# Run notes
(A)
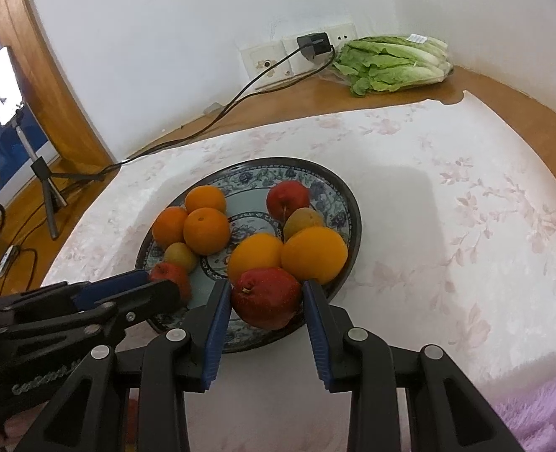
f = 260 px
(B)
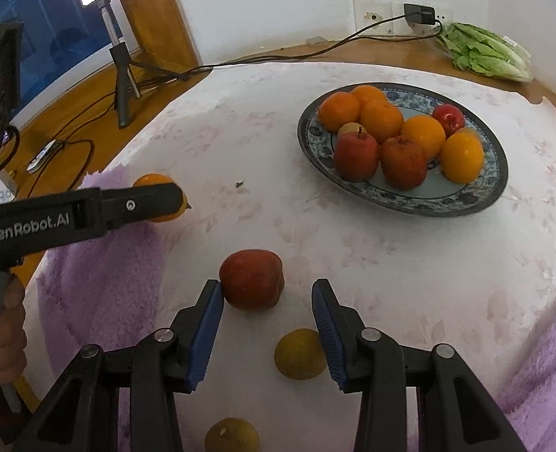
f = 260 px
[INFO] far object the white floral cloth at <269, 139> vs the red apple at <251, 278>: white floral cloth
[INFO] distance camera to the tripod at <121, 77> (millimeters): 326
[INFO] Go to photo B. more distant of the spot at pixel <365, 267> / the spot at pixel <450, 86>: spot at pixel <450, 86>
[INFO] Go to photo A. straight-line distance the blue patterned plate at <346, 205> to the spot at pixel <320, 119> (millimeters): 180
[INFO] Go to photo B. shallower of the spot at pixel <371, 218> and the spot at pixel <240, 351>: spot at pixel <240, 351>
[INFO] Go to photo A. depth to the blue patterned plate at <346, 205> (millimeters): 174
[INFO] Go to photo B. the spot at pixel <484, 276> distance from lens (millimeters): 115
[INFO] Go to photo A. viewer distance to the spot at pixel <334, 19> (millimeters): 419
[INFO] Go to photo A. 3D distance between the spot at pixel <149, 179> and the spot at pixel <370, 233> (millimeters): 307
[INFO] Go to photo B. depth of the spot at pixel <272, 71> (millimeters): 339
